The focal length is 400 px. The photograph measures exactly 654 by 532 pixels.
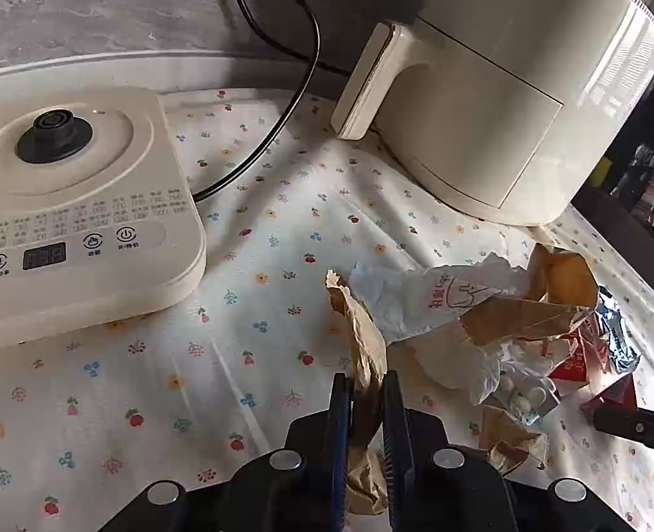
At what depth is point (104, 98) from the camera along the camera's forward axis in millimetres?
261

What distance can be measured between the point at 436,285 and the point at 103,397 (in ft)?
0.562

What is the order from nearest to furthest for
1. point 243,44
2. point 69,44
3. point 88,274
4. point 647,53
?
point 88,274, point 647,53, point 69,44, point 243,44

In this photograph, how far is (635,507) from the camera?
0.165 metres

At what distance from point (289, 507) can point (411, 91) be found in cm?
33.9

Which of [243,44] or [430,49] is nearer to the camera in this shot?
[430,49]

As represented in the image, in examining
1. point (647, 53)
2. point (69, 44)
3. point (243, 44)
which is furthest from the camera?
point (243, 44)

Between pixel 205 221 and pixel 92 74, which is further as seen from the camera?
pixel 92 74

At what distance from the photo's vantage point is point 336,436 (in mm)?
81

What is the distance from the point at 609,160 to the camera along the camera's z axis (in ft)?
1.849

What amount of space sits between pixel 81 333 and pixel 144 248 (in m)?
0.052

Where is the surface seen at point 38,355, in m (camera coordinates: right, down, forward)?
(-0.133, 0.038, 0.142)

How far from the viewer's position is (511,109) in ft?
0.847

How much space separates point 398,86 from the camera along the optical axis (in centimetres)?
34.3

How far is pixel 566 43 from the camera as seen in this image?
21.4 cm

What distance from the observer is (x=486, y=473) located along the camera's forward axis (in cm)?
6.4

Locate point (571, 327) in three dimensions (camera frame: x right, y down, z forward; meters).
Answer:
(0.121, 0.030, 0.168)

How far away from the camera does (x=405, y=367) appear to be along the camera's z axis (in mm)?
205

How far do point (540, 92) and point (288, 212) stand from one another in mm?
205

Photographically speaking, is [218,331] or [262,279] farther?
[262,279]

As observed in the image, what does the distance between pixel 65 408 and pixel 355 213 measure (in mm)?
226

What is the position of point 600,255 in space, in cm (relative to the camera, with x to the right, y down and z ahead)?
(31.1, -1.6, 37.5)

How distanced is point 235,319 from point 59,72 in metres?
0.280
